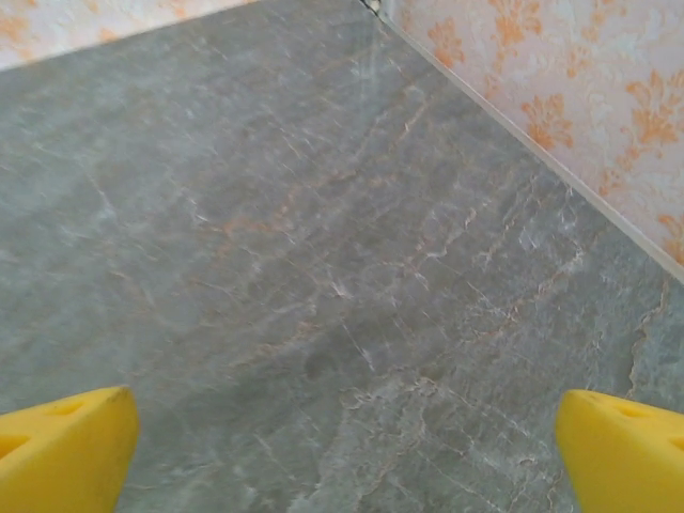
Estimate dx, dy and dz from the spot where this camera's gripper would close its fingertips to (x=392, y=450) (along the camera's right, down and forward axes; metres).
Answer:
(0.020, 0.053, 0.092)

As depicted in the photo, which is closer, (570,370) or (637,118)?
(570,370)

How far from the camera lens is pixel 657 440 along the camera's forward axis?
6.9 cm

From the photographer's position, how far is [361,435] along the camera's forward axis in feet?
0.622

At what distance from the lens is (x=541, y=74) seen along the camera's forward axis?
1.083ft

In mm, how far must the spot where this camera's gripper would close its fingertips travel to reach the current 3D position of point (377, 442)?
108

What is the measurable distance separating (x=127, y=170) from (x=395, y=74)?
219 mm

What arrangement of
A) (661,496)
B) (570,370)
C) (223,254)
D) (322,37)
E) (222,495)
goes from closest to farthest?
(661,496) < (222,495) < (570,370) < (223,254) < (322,37)

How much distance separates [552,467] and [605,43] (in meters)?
0.265

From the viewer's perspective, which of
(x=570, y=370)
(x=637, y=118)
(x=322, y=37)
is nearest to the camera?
(x=570, y=370)

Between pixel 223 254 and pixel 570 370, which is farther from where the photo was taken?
pixel 223 254

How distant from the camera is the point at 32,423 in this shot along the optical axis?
0.074m

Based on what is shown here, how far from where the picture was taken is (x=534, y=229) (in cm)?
25.2

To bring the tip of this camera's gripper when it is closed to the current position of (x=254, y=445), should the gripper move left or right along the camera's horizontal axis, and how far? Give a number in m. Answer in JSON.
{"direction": "left", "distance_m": 0.042}

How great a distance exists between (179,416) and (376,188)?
17.3cm

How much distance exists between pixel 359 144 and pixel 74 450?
0.255 metres

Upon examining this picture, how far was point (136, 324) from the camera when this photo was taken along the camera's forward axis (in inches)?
8.75

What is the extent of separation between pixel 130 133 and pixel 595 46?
0.335 metres

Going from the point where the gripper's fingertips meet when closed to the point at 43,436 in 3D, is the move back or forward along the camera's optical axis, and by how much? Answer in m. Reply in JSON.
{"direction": "back", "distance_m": 0.023}

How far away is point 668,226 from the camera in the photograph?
286mm

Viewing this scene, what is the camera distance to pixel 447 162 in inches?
11.21

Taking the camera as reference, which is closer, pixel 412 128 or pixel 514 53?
pixel 412 128

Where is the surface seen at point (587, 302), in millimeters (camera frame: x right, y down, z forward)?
(130, 27, 224)

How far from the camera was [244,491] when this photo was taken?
7.00 inches

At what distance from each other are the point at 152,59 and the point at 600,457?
41.5cm

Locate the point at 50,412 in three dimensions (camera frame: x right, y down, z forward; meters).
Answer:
(-0.056, 0.030, 0.079)

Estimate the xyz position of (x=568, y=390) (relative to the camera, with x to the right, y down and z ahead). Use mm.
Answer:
(106, 66, 198)
